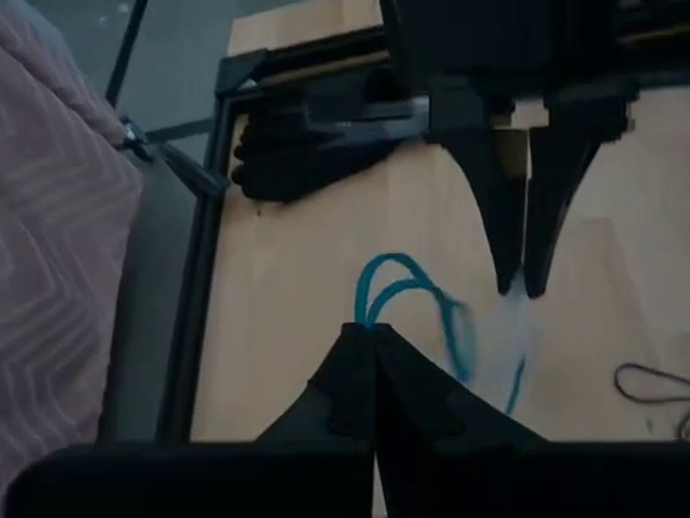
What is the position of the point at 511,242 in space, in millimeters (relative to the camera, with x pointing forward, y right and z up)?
(193, 68, 7)

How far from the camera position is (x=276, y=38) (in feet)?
1.897

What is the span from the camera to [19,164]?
0.927 m

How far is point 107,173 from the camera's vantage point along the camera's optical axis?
44.22 inches

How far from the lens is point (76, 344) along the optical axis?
1.026 metres

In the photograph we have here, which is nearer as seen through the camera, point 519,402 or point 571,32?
point 571,32

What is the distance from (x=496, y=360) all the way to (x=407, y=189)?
0.564ft

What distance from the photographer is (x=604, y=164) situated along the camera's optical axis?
39.1 centimetres

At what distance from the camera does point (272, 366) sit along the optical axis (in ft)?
1.234

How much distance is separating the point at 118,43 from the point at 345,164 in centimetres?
206.7

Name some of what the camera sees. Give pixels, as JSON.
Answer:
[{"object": "teal band", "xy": [403, 285]}]

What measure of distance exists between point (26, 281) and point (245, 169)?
2.316 ft

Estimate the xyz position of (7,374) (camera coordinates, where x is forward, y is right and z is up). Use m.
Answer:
(0.850, -0.637, -0.219)

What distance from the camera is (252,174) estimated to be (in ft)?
1.501

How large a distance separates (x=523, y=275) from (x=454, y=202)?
0.727ft

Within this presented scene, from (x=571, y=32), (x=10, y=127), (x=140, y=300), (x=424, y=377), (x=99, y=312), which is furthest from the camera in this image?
(x=140, y=300)

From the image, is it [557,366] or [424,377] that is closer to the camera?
[424,377]

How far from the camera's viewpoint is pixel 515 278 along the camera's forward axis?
0.198 m
